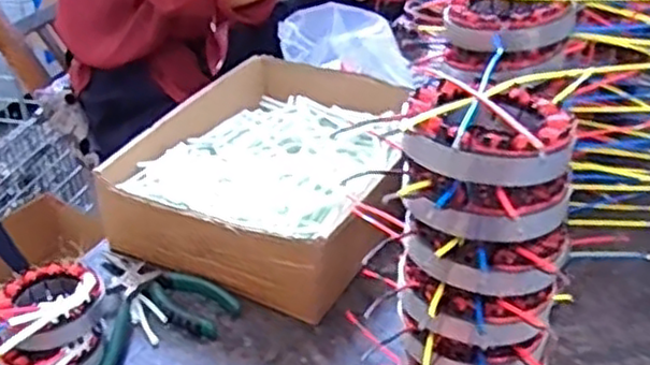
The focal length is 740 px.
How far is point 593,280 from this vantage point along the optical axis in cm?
70.1

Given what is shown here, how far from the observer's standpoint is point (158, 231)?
2.245ft

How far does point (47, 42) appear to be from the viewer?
130.9 centimetres

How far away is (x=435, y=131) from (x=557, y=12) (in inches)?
8.00

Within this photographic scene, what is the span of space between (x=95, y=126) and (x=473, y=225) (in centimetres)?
94.1

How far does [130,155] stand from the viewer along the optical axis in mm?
717

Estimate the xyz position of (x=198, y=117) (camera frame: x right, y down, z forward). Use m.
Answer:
(-0.139, -0.071, 0.806)

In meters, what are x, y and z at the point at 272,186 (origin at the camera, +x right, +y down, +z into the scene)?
(-0.050, 0.004, 0.699)

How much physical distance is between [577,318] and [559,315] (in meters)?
0.014

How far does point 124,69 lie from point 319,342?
0.714 metres

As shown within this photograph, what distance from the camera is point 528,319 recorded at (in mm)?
420

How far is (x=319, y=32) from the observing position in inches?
35.09

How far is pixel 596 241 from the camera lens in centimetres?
73.7

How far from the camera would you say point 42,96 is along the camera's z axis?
3.917ft

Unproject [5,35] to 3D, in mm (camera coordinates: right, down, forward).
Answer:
(-545, -252, 1222)

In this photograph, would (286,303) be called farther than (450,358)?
Yes

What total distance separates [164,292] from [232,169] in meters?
0.138

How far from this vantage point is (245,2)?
0.966 metres

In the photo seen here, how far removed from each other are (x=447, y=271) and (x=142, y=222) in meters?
0.350
